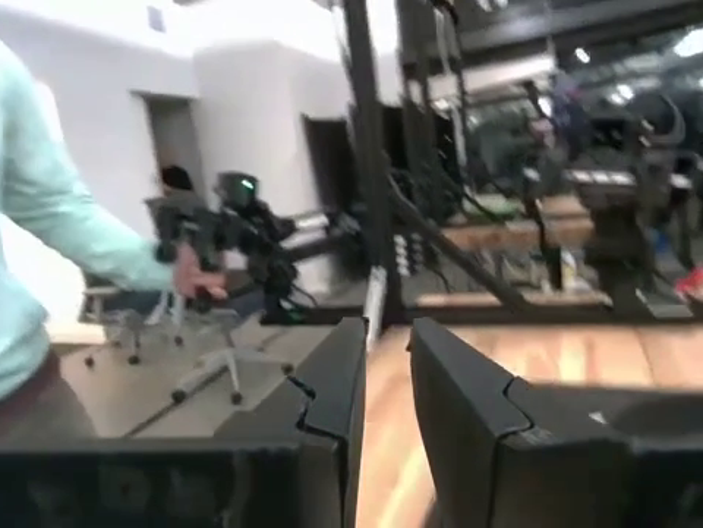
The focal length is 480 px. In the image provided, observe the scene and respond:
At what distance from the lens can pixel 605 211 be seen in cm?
66.0

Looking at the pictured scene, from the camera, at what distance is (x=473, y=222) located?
6.553 ft

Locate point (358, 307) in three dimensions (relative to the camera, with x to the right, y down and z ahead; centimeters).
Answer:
(1.3, 8.4, 93.2)

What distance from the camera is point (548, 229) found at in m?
1.733

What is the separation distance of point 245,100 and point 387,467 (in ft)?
16.419

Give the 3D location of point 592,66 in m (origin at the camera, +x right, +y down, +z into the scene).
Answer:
(2.391, -1.953, 4.684)

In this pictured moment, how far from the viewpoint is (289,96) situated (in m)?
4.779

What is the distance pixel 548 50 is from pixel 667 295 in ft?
16.079

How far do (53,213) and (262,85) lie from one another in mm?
4515

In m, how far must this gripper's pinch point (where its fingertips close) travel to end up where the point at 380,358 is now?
0.620

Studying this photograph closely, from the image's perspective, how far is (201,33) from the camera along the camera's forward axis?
4.968 metres

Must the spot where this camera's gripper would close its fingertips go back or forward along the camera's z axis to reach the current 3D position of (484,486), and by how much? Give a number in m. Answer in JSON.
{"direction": "back", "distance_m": 0.042}

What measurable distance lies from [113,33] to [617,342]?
4.982m

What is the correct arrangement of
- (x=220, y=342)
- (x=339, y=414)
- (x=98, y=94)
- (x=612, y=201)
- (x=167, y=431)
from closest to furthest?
(x=339, y=414) → (x=612, y=201) → (x=167, y=431) → (x=220, y=342) → (x=98, y=94)

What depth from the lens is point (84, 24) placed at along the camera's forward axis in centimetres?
408.5

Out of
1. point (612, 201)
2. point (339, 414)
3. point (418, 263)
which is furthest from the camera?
point (418, 263)

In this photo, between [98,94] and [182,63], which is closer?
[98,94]

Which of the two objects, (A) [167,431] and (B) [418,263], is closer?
(B) [418,263]

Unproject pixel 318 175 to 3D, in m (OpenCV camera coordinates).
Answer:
(-0.357, -0.959, 5.176)

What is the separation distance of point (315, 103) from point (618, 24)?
307.9 centimetres

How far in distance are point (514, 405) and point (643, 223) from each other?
0.694 metres

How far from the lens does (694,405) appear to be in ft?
1.126

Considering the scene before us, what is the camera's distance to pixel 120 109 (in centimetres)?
436.0

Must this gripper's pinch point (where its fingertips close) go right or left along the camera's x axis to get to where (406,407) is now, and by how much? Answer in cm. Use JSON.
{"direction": "right", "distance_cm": 5.4}

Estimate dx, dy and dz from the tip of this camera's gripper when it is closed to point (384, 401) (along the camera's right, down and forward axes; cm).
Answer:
(2.9, 14.9, 47.3)

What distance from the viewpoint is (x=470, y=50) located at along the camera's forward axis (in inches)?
199.09

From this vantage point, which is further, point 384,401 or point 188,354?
point 188,354
